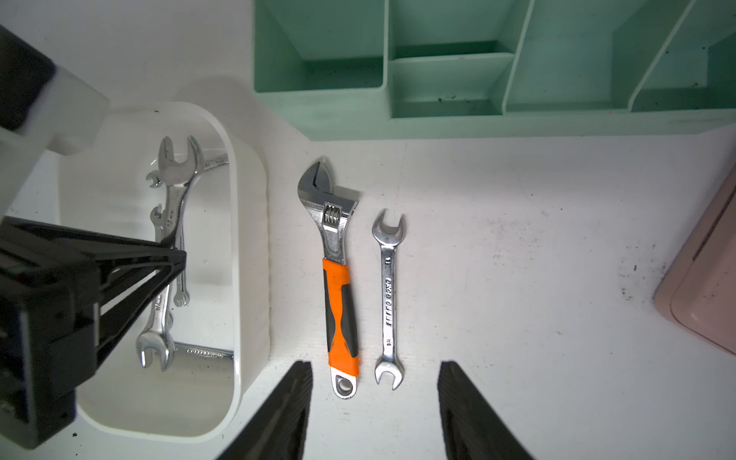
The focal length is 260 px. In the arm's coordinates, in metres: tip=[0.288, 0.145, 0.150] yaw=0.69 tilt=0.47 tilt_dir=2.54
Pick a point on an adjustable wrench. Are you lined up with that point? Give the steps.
Adjustable wrench: pixel (331, 209)
Where the gripper would land: (390, 287)
Offset right in the picture ≈ -0.053 m
Offset up in the picture ≈ 0.065 m
Picture right, in the arm's axes = (cos(yaw), sin(yaw)) = (cos(0.69), sin(0.69)) = (0.771, 0.637)
Picture up, in the arm's axes = (-sin(yaw), cos(yaw)) = (-0.637, 0.771)
Move = offset right × picture right + offset up × picture up = -0.053 × (0.771, 0.637) + 0.065 × (-0.637, 0.771) = (-0.082, 0.016) m
New position = tip + move = (0.288, 0.145) + (-0.082, 0.016) = (0.206, 0.161) m
Length of the move = √((-0.082)² + 0.016²) = 0.084 m
Lined up (within 0.02 m)? 0.084 ≥ 0.02, so no
